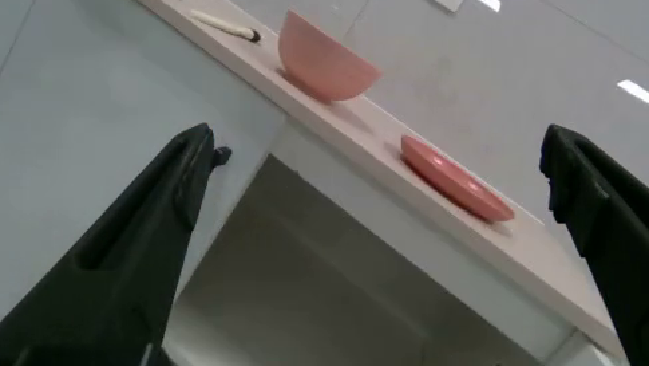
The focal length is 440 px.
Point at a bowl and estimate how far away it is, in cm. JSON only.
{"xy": [329, 73], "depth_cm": 51.1}
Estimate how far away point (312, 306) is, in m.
0.84
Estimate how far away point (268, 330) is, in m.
0.70
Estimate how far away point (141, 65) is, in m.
0.53
